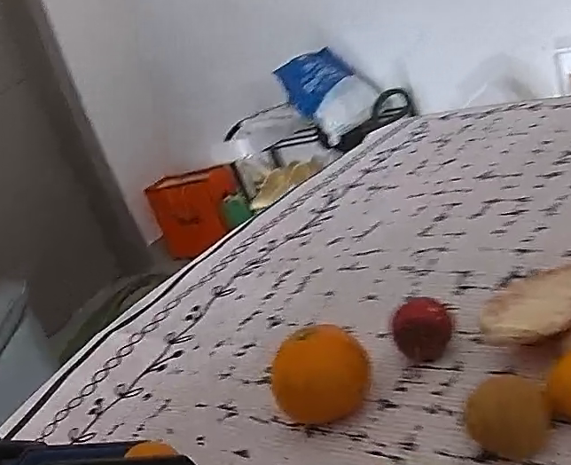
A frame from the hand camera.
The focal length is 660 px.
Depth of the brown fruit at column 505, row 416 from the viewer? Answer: 18 centimetres
